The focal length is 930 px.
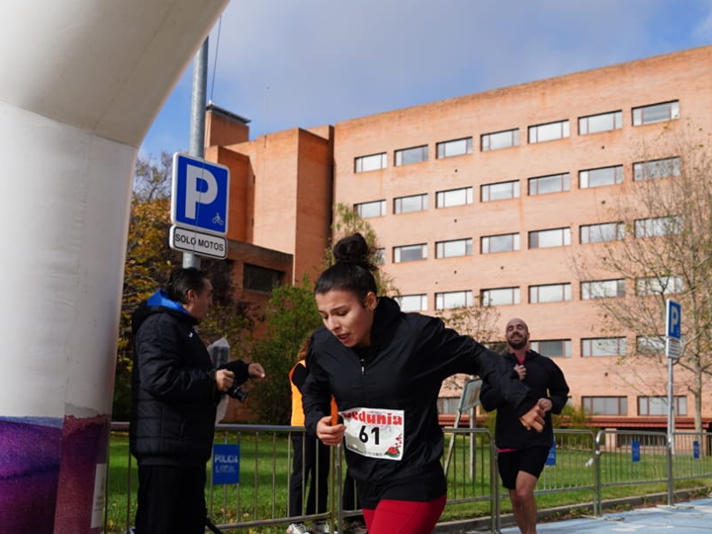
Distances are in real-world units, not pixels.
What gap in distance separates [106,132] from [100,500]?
6.99ft

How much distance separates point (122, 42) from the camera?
17.1ft

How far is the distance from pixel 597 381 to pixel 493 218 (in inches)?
472

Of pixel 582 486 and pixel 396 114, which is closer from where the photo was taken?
pixel 582 486

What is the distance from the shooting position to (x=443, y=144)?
59.0 m

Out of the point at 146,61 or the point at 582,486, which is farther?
the point at 582,486

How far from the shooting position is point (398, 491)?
141 inches

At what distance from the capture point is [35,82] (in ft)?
17.0

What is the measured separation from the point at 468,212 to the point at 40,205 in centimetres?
5293

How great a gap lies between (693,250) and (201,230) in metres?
30.2

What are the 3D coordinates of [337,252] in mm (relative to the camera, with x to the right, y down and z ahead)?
(-93, -70, 4626)

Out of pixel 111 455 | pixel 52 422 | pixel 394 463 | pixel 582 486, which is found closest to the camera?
pixel 394 463

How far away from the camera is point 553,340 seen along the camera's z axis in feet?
171

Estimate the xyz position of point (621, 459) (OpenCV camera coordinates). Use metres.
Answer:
(4.34, 3.15, 15.08)

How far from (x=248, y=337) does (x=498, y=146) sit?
2183 cm

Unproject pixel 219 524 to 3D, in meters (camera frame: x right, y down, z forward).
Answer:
(-1.07, 2.03, 7.30)

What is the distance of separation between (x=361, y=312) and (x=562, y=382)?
194 inches

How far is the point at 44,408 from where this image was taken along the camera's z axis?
503 centimetres

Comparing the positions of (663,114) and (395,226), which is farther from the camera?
(395,226)

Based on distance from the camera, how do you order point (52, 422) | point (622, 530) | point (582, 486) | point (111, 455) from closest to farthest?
point (52, 422)
point (111, 455)
point (622, 530)
point (582, 486)

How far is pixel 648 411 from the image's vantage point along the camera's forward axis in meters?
47.8

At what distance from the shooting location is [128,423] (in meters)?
6.38

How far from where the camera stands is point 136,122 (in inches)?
218
